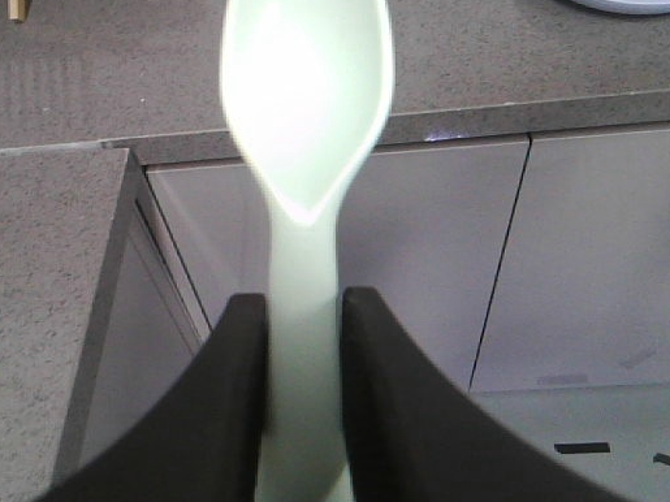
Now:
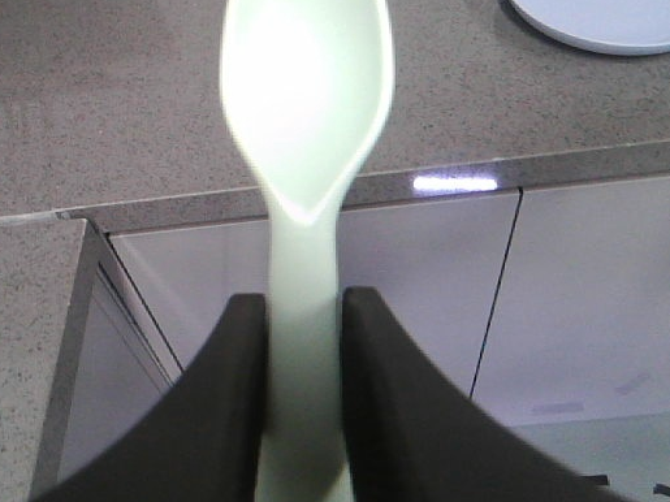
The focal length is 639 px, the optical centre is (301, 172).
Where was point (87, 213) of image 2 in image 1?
[129, 144]
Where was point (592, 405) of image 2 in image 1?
[597, 370]
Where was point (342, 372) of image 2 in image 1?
on the gripper
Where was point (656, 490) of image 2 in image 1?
[656, 459]
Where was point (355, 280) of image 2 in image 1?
[372, 225]
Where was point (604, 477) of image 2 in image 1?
[605, 445]
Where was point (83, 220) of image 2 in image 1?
[126, 149]
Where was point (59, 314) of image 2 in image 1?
[104, 226]
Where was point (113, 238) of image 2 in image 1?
[150, 173]
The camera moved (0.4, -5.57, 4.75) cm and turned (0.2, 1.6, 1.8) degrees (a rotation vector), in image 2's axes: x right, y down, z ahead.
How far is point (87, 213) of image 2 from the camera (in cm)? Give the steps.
In image 1: (129, 144)
Lens distortion: small
With the camera's turn undone = (129, 144) rotated by (-0.2, -1.6, -1.8) degrees = (109, 152)
Disparity in y = 152 − 213 = -61 px
Pixels from centre = 152 − 172 = -20 px
Depth = (focal length × move down − pixels from centre × move ahead) / disparity = (639 × (-5.57) − (-20) × 4.75) / (-61) = (-3559.23 − (-95)) / (-61) = -3464.23 / (-61) = 56.8 cm
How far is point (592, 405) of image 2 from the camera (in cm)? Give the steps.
In image 1: (597, 370)
Lens distortion: small
With the camera's turn undone = (597, 370) rotated by (-0.2, -1.6, -1.8) degrees = (582, 361)
Disparity in y = 361 − 405 = -44 px
Pixels from centre = 361 − 172 = 189 px
Depth = (focal length × move down − pixels from centre × move ahead) / disparity = (639 × (-5.57) − 189 × 4.75) / (-44) = (-3559.23 − 897.75) / (-44) = -4456.98 / (-44) = 101.3 cm
